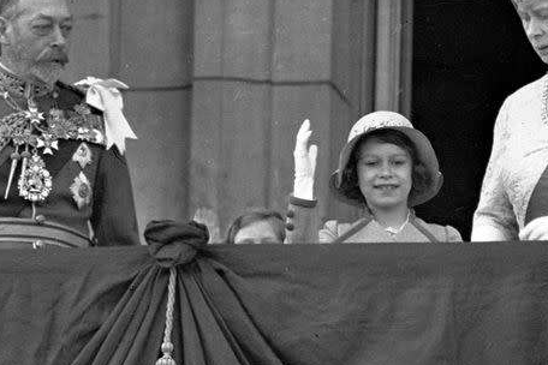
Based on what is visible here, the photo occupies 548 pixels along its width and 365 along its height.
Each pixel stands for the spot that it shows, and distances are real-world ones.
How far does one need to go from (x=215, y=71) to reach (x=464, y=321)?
20.9ft

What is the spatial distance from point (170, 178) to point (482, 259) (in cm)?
648

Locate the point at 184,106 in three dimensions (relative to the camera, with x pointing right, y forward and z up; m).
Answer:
(-0.35, 22.87, 0.30)

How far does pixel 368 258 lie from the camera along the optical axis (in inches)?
647

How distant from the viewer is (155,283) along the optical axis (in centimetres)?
1658

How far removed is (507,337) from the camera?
1622 cm

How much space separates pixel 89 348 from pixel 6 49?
95.2 inches

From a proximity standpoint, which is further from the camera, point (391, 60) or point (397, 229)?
point (391, 60)

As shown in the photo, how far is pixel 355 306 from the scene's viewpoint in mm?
16414

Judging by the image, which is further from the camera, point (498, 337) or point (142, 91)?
point (142, 91)

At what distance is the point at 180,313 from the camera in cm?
1652

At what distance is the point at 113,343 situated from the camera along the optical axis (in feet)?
54.2

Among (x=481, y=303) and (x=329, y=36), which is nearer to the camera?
(x=481, y=303)

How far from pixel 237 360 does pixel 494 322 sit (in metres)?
0.74

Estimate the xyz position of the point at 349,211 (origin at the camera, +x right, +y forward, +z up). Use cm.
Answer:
(29, 2227, -11)

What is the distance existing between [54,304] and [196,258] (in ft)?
1.47

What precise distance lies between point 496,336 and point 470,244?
0.29m

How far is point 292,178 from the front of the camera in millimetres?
22226

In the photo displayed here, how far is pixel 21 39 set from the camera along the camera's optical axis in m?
18.7

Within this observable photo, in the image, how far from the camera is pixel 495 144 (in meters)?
17.6

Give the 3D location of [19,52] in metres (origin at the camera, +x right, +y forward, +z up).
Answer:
(-0.81, 18.68, 0.42)
